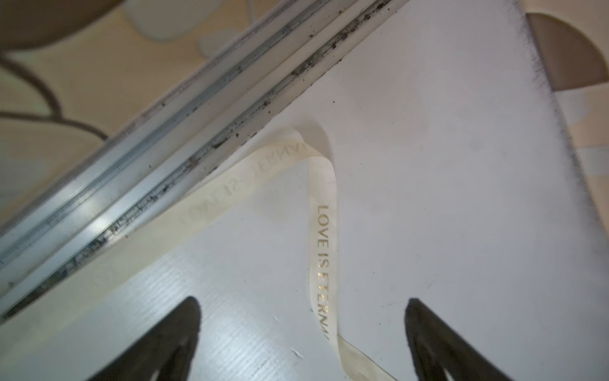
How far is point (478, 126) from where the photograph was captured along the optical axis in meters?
0.228

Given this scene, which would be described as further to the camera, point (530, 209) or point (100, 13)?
point (530, 209)

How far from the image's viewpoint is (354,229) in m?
0.203

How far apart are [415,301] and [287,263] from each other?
118mm

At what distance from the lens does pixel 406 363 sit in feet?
0.767

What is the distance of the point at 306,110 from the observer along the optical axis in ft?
0.600

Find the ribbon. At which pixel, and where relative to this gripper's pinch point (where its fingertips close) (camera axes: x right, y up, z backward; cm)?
(323, 231), offset (1.8, 1.6, -10.1)

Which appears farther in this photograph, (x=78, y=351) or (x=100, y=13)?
(x=78, y=351)

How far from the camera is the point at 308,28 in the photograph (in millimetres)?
192

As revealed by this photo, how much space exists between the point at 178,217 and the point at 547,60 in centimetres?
42.6

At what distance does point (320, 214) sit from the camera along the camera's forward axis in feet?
0.633

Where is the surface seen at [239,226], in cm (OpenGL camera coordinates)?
(-5.4, -2.8, -17.6)

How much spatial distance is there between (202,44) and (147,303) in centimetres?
18.7

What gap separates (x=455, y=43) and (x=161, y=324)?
0.303 metres

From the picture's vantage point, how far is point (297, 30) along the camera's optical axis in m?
0.190

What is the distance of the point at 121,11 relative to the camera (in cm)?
10.4

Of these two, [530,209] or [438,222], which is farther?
[530,209]

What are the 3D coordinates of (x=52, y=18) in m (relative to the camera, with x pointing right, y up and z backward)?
(-0.104, 0.066, -0.088)
